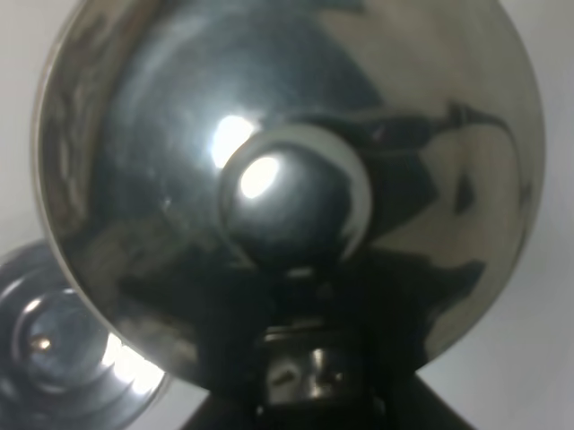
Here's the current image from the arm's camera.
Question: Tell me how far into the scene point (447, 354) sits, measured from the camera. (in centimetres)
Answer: Around 30.8 cm.

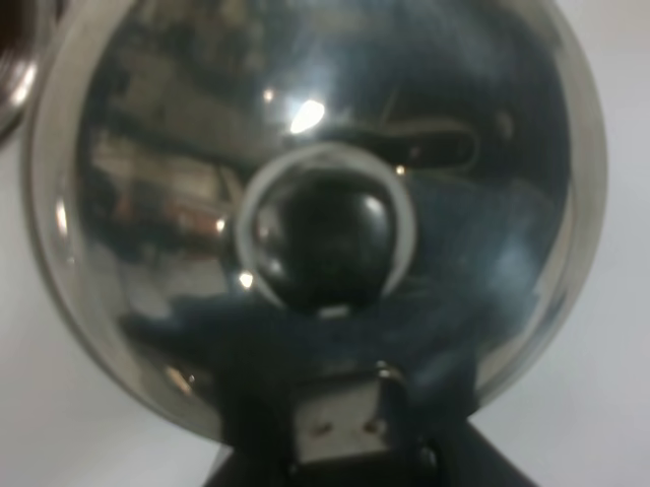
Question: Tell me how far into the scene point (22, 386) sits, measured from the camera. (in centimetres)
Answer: Around 21.1 cm.

